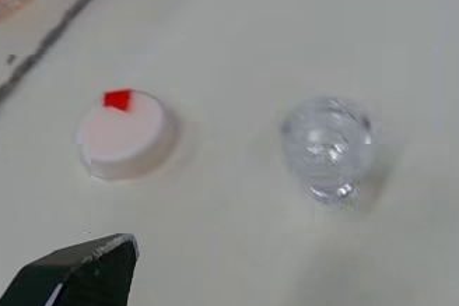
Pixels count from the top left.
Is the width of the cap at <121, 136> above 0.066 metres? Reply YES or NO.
NO
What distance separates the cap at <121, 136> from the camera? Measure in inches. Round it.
8 inches
